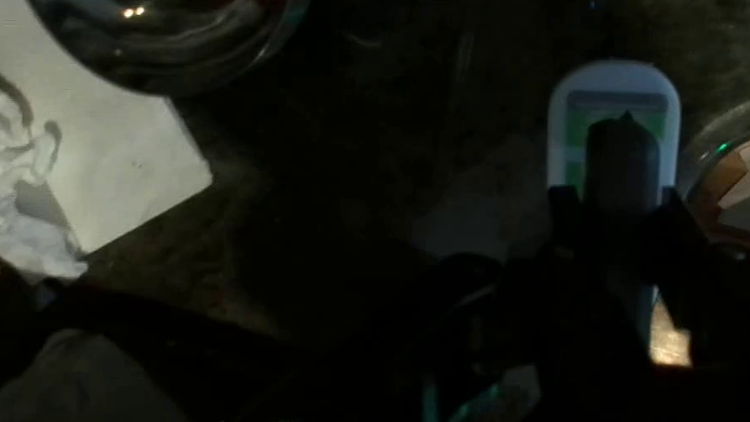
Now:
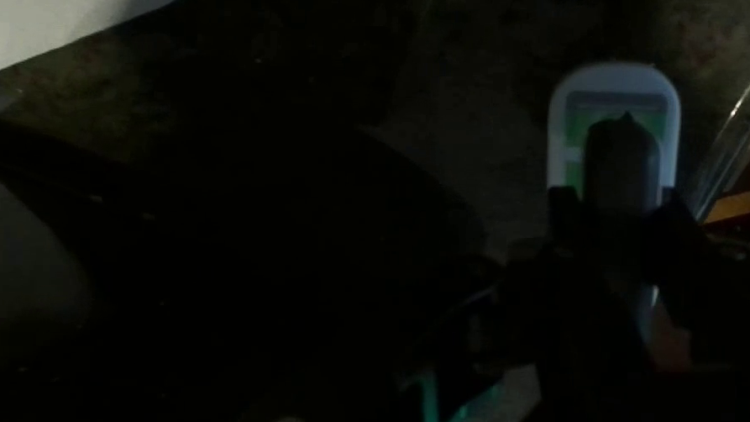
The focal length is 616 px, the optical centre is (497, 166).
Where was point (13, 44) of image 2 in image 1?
[102, 231]
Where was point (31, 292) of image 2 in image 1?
[132, 420]
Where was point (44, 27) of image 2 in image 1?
[123, 216]
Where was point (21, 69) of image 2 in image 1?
[109, 248]
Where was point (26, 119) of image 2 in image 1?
[116, 285]
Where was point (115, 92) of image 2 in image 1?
[177, 257]
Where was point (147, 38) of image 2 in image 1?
[195, 213]
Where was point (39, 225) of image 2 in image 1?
[133, 366]
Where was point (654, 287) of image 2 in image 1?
on the gripper
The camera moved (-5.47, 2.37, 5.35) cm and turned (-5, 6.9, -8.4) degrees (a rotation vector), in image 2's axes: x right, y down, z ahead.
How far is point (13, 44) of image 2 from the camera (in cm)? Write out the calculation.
Same point in image 1: (102, 231)
Lens distortion: small
Without the rotation = (102, 231) rotated by (5, -6.9, 8.4) degrees = (-13, 111)
Shift in y = 111 - 44 = 67 px
Pixels from centre = 111 - 166 = -55 px
Depth = (focal length * move down - pixels from centre * move ahead) / shift = (616 * 2.37 - (-55) * 5.35) / 67 = (1459.92 - (-294.25)) / 67 = 1754.17 / 67 = 26.2 cm
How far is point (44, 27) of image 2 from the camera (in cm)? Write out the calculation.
Same point in image 1: (123, 216)
Lens distortion: small
Without the rotation = (123, 216) rotated by (5, -6.9, 8.4) degrees = (13, 99)
Shift in y = 99 - 27 = 72 px
Pixels from centre = 99 - 166 = -67 px
Depth = (focal length * move down - pixels from centre * move ahead) / shift = (616 * 2.37 - (-67) * 5.35) / 72 = (1459.92 - (-358.45)) / 72 = 1818.37 / 72 = 25.3 cm
